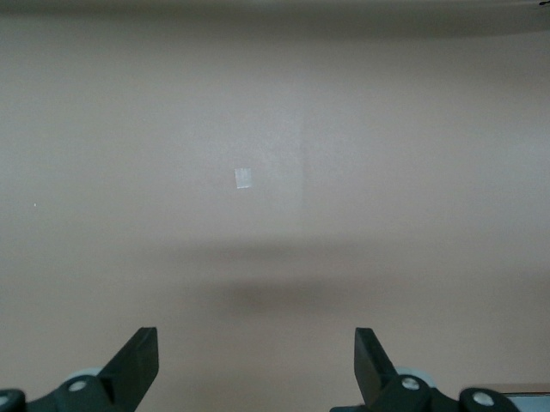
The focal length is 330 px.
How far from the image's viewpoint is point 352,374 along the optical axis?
1.776 ft

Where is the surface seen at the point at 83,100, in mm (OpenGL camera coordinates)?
(-296, 166, -504)

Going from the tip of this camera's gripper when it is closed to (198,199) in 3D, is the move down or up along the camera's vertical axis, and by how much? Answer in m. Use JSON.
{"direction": "up", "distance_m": 0.078}

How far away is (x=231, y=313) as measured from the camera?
53.2 cm

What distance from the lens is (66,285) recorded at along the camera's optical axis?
0.523 m

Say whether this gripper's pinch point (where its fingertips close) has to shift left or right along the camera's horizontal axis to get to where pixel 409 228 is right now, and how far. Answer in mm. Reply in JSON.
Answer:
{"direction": "right", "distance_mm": 220}

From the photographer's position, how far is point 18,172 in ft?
1.672

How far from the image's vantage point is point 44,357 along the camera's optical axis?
530mm

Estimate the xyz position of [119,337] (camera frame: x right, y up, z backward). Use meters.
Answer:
(-0.253, -0.206, -0.530)

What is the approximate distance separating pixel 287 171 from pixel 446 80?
0.284 meters

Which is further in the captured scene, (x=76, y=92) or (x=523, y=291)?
(x=523, y=291)

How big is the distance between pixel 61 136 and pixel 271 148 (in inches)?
12.76

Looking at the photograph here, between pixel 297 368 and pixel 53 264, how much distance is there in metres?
0.423

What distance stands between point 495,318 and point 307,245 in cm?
33.4

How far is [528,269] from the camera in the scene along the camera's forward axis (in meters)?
0.537

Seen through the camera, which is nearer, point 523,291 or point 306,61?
point 306,61

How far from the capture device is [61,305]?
0.525 metres

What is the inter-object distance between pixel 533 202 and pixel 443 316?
0.762 feet

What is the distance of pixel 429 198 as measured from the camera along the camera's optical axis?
52.6cm

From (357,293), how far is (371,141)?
0.243m

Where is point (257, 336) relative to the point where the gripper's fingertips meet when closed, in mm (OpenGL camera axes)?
(-22, -141, -370)

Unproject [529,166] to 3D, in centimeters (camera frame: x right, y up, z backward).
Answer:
(40.1, 6.8, -52.5)

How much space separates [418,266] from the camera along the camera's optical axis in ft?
1.748

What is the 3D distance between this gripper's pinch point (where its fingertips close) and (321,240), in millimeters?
371
